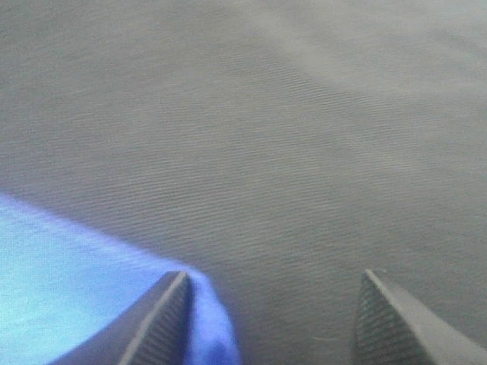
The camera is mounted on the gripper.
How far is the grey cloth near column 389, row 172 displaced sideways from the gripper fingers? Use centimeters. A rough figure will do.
6 cm to the right
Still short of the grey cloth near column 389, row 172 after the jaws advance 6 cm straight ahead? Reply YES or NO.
YES
